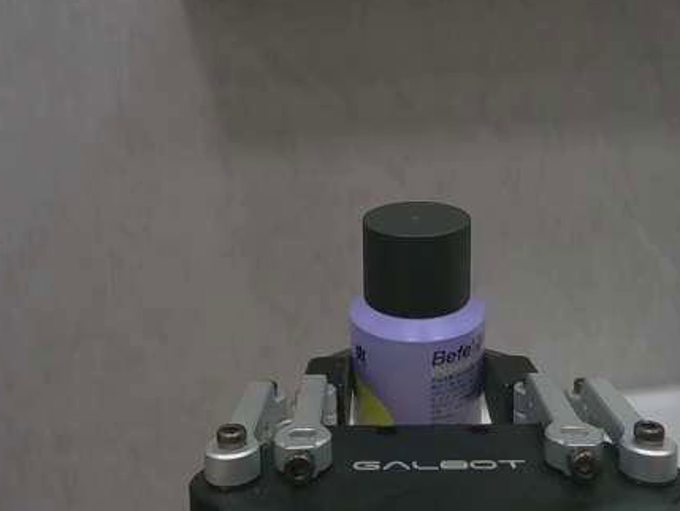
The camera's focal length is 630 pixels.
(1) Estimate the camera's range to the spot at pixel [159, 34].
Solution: The camera is 484 mm from the spot at pixel [159, 34].
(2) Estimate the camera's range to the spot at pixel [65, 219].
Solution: The camera is 509 mm from the spot at pixel [65, 219].
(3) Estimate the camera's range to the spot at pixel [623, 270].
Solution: The camera is 541 mm from the spot at pixel [623, 270].
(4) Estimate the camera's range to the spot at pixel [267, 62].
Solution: The camera is 492 mm from the spot at pixel [267, 62].
